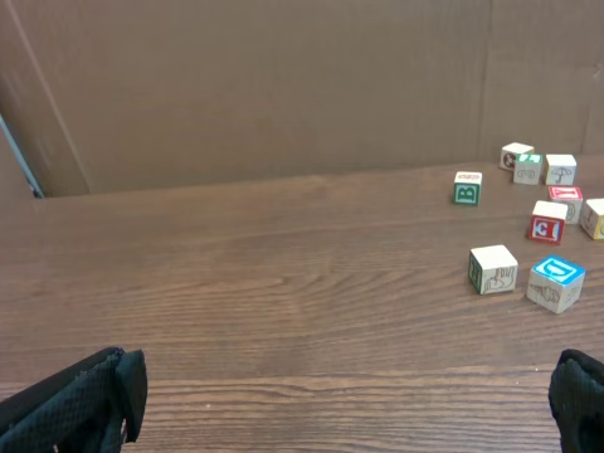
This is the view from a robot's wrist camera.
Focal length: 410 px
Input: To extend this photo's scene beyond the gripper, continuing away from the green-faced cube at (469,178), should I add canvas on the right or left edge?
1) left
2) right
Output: 1
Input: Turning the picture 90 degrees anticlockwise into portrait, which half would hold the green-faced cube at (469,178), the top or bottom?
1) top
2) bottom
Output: 1
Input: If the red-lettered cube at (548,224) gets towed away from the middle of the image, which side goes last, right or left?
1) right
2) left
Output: 2
